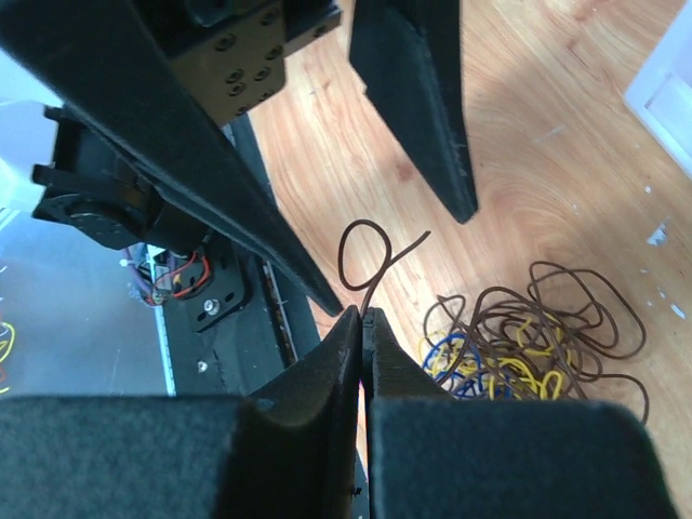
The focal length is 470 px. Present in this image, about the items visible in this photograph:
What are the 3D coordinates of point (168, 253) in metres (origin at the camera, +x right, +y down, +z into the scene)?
(-0.174, -0.006, 0.472)

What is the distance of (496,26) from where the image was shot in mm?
334

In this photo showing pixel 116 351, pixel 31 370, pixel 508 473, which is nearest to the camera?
pixel 508 473

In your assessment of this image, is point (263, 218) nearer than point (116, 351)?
Yes

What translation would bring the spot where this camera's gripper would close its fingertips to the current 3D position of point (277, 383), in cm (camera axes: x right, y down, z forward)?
(-1.9, 0.4, -6.2)

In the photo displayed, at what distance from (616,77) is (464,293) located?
0.166 m

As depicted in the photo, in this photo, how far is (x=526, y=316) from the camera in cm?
26.9

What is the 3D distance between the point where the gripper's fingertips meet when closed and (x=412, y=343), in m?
0.169

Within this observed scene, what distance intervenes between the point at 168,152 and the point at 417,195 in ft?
0.816

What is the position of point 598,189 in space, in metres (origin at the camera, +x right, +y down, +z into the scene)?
(0.151, -0.042, 0.265)

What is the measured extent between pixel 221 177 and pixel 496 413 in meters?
0.099

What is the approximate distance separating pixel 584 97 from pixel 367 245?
178 mm

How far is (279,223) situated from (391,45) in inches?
2.48

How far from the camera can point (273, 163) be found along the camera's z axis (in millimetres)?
434

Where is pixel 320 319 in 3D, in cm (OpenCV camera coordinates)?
(-1.8, 4.6, 35.8)

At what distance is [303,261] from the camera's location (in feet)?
0.457

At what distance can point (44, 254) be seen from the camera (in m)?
0.622

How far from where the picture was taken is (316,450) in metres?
0.048

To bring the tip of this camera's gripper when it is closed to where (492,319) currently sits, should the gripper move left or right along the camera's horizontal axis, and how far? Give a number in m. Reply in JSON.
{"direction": "right", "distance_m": 0.084}

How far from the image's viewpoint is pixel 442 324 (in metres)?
0.300

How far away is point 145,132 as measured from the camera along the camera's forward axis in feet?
0.330

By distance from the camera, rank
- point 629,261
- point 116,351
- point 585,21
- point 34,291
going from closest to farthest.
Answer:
point 629,261 < point 585,21 < point 116,351 < point 34,291

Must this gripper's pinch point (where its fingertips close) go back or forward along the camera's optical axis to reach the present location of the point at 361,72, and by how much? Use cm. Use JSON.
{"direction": "forward", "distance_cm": 1.9}

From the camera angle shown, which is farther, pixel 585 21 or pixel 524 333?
pixel 585 21

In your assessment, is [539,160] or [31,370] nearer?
[539,160]

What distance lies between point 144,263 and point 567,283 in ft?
1.345

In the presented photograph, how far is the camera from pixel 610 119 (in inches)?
10.66
